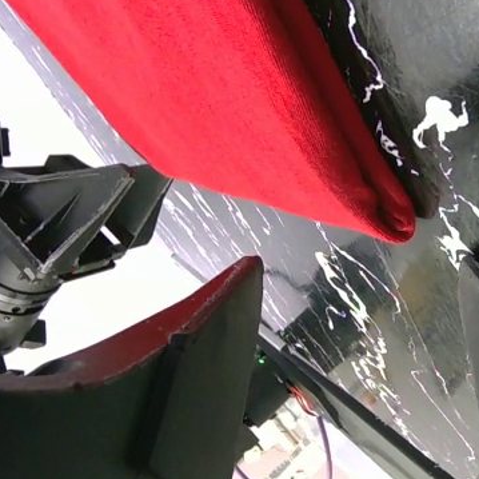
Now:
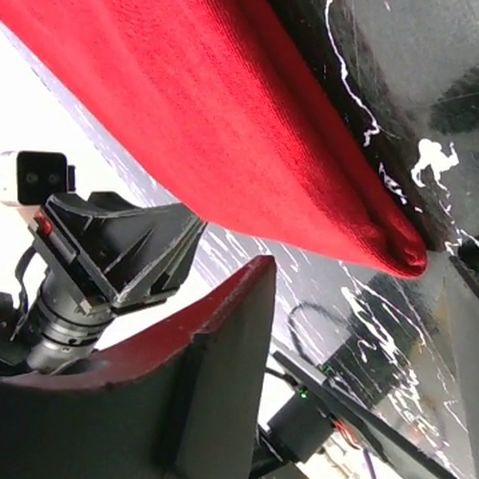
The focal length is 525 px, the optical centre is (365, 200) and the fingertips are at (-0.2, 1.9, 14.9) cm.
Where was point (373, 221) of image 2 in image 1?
[365, 183]
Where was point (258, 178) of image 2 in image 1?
[242, 132]
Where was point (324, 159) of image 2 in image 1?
[321, 114]
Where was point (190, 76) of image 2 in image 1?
[178, 15]
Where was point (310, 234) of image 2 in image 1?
[294, 194]
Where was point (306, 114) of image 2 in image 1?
[305, 63]
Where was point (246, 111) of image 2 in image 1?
[240, 57]
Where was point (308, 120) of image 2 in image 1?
[307, 71]
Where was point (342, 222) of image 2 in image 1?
[334, 181]
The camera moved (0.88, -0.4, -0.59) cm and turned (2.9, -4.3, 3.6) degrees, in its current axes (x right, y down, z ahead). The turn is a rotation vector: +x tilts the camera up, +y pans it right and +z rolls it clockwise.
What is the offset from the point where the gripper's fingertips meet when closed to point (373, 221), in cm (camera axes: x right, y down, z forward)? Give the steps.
In image 1: (365, 183)
Lens distortion: small
With the camera's turn undone = (365, 183) rotated by (-2.9, 4.3, -3.6) degrees = (404, 208)
Parallax in x = 404 − 373 = 31 px
Pixels from centre = 404 − 365 = 39 px
Depth = (focal length × move right − pixels from centre × move ahead) / parallax = (525 × 0.88 − 39 × (-0.59)) / 31 = (462 − (-23.01)) / 31 = 485.01 / 31 = 15.6 cm
Right of the camera = (x − centre x) × depth / focal length = (373 − 365) × 15.6 / 525 = 0.2 cm
Down from the camera = (y − centre y) × depth / focal length = (221 − 200) × 15.6 / 525 = 0.6 cm
Offset = (right, down, depth) − fingertips = (0.2, 0.6, 15.6) − (-0.2, 1.9, 14.9) = (0.4, -1.3, 0.7) cm
Is that point where the fingertips would close? maybe
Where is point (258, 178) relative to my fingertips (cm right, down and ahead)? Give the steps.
In image 1: (242, 132)
Lens distortion: small
With the camera's turn undone = (242, 132) rotated by (-2.9, 4.3, -3.6) degrees = (280, 166)
Parallax in x = 280 − 258 = 22 px
Pixels from centre = 280 − 365 = -85 px
Depth = (focal length × move right − pixels from centre × move ahead) / parallax = (525 × 0.88 − (-85) × (-0.59)) / 22 = (462 − 50.15) / 22 = 411.85 / 22 = 18.7 cm
Right of the camera = (x − centre x) × depth / focal length = (258 − 365) × 18.7 / 525 = -3.8 cm
Down from the camera = (y − centre y) × depth / focal length = (178 − 200) × 18.7 / 525 = -0.8 cm
Offset = (right, down, depth) − fingertips = (-3.8, -0.8, 18.7) − (-0.2, 1.9, 14.9) = (-3.6, -2.7, 3.8) cm
Is that point where the fingertips would close? no
